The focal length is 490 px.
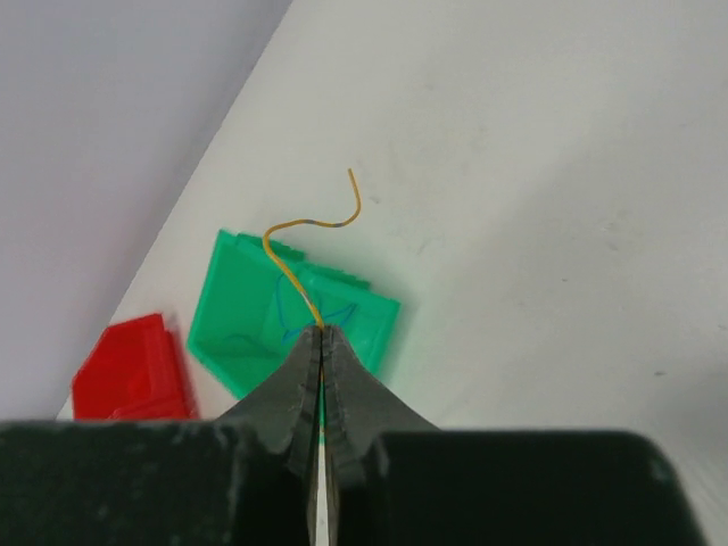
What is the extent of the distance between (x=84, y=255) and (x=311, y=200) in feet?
1.38

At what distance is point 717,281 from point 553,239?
0.294ft

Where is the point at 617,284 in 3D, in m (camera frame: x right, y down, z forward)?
(0.148, 0.007, 0.298)

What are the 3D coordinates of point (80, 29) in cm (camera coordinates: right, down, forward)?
(-30.2, -26.0, 49.2)

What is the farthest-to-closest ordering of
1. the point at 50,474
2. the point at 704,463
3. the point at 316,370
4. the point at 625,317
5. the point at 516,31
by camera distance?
the point at 516,31
the point at 625,317
the point at 704,463
the point at 316,370
the point at 50,474

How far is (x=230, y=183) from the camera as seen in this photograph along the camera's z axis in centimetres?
60.0

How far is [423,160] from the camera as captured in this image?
0.40m

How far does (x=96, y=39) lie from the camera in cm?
50.7

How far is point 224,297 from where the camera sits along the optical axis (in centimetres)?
45.4

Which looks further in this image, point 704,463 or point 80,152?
point 80,152

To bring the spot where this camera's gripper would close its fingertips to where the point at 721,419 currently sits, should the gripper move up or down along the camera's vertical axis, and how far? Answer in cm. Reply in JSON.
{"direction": "down", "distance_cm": 5.6}

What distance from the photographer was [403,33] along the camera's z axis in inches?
17.52

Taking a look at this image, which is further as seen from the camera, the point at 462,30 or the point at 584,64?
the point at 462,30

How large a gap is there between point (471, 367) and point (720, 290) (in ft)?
0.49

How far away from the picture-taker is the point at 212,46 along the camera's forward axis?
0.57 metres

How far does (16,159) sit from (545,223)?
1.944ft

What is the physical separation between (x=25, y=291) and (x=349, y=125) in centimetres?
56.9

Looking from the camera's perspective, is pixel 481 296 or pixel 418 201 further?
pixel 418 201

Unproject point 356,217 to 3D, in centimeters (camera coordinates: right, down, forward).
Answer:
(-0.8, -5.0, 44.1)

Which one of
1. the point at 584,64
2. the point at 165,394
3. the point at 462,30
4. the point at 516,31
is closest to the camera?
the point at 584,64

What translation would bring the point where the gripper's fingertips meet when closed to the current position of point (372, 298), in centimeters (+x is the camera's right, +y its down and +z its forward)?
(1.9, 0.0, 20.7)

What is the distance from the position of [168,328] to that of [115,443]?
667mm

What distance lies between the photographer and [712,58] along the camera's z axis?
287 mm

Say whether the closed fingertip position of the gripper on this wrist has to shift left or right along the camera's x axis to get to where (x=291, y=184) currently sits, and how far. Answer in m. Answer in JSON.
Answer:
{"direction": "left", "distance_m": 0.065}

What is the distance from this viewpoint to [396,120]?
43.1 cm

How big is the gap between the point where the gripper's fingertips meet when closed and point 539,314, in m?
0.22

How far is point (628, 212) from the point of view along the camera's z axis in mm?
301
